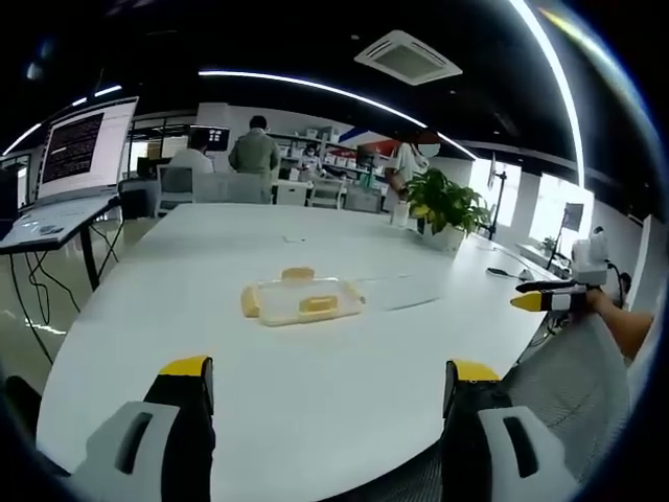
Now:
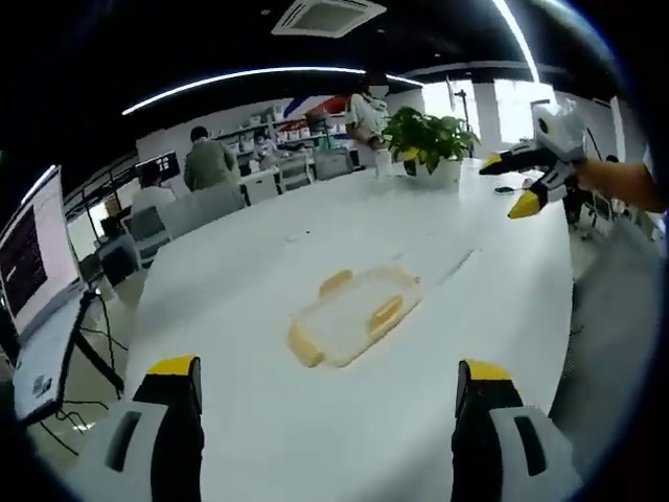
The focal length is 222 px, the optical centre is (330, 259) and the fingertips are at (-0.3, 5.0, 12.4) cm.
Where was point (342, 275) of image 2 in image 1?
[305, 271]
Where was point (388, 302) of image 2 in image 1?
[325, 297]
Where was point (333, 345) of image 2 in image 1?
[271, 311]
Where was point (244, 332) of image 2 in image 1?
[214, 280]
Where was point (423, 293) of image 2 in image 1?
[365, 310]
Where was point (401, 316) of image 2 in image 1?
[336, 315]
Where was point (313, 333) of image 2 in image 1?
[259, 294]
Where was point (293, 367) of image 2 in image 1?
[234, 314]
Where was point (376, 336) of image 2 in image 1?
[307, 318]
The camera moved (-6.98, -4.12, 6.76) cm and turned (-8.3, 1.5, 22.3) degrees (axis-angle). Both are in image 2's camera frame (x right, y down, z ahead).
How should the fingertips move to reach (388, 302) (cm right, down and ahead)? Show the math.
Same point in image 1: (325, 297)
Lens distortion: small
With the camera's turn undone = (325, 297) rotated by (8.3, -1.5, -22.3) degrees = (328, 265)
Parallax in x = 328 - 388 = -60 px
Pixels from centre = 328 - 330 = -2 px
Depth = (focal length * move right - pixels from centre * move ahead) / parallax = (222 * (-6.98) - (-2) * 6.76) / (-60) = (-1549.56 - (-13.52)) / (-60) = -1536.04 / (-60) = 25.6 cm
Right of the camera ≈ 6.9 cm
Down from the camera ≈ 5.3 cm
From the fingertips = (right, down, depth) - fingertips = (6.9, 5.3, 25.6) - (-0.3, 5.0, 12.4) = (7.2, 0.3, 13.2) cm
Between the fingers? no
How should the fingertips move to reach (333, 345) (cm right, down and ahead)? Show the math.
Same point in image 1: (271, 311)
Lens distortion: small
With the camera's turn undone = (271, 311) rotated by (8.3, -1.5, -22.3) degrees = (284, 298)
Parallax in x = 284 - 333 = -49 px
Pixels from centre = 284 - 330 = -46 px
Depth = (focal length * move right - pixels from centre * move ahead) / parallax = (222 * (-6.98) - (-46) * 6.76) / (-49) = (-1549.56 - (-310.96)) / (-49) = -1238.6 / (-49) = 25.3 cm
Right of the camera ≈ 0.4 cm
Down from the camera ≈ 10.4 cm
From the fingertips = (right, down, depth) - fingertips = (0.4, 10.4, 25.3) - (-0.3, 5.0, 12.4) = (0.7, 5.4, 12.9) cm
Between the fingers? no
